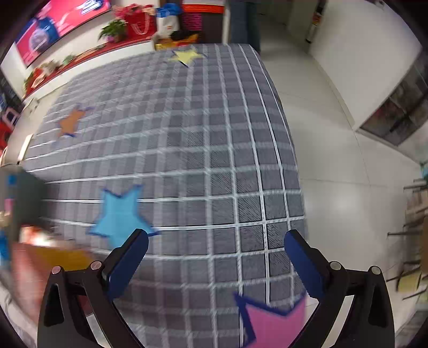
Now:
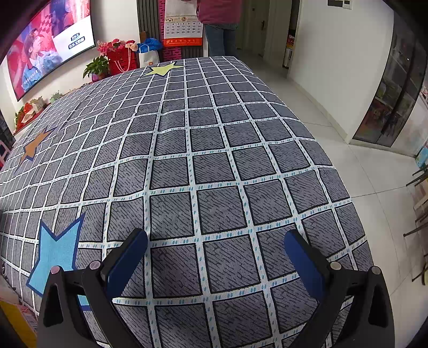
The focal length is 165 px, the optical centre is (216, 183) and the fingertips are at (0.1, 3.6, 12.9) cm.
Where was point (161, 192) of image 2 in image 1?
[189, 171]
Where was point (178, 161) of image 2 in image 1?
[198, 151]
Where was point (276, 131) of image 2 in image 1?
[263, 135]
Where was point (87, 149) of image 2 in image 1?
[130, 134]
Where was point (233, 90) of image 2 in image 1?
[242, 91]
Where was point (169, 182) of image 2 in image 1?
[193, 165]
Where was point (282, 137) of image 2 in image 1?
[266, 140]
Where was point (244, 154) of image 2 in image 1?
[239, 149]
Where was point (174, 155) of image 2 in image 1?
[196, 147]
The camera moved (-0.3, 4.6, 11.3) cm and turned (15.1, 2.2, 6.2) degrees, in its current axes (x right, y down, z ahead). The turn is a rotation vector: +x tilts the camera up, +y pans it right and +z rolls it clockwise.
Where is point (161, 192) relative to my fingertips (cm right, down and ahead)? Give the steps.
Match in image 1: (189, 171)
Lens distortion: small
Corrected for the turn = (189, 171) rotated by (-15.1, -2.2, -6.2) degrees = (183, 218)
Parallax in y = 218 − 192 = 26 px
Pixels from centre = 218 − 183 = 35 px
Depth = (focal length × move down − pixels from centre × move ahead) ÷ parallax = (165 × 4.6 − 35 × 11.3) ÷ 26 = (759 − 395.5) ÷ 26 = 363.5 ÷ 26 = 14.0 cm
Right of the camera = (x − centre x) × depth ÷ focal length = (161 − 216) × 14.0 ÷ 165 = -4.7 cm
Down from the camera = (y − centre y) × depth ÷ focal length = (192 − 183) × 14.0 ÷ 165 = 0.8 cm
From the fingertips = (right, down, depth) − fingertips = (-4.7, 0.8, 14.0) − (0.1, 3.6, 12.9) = (-4.8, -2.8, 1.1) cm
If I closed now, would that point be between the fingertips? no
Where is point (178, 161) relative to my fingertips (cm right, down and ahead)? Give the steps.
Match in image 1: (198, 151)
Lens distortion: small
Corrected for the turn = (198, 151) rotated by (-15.1, -2.2, -6.2) degrees = (191, 197)
Parallax in y = 197 − 161 = 36 px
Pixels from centre = 197 − 183 = 14 px
Depth = (focal length × move down − pixels from centre × move ahead) ÷ parallax = (165 × 4.6 − 14 × 11.3) ÷ 36 = (759 − 158.2) ÷ 36 = 600.8 ÷ 36 = 16.7 cm
Right of the camera = (x − centre x) × depth ÷ focal length = (178 − 216) × 16.7 ÷ 165 = -3.8 cm
Down from the camera = (y − centre y) × depth ÷ focal length = (161 − 183) × 16.7 ÷ 165 = -2.2 cm
From the fingertips = (right, down, depth) − fingertips = (-3.8, -2.2, 16.7) − (0.1, 3.6, 12.9) = (-3.9, -5.8, 3.8) cm
If I closed now, would that point be between the fingertips? no
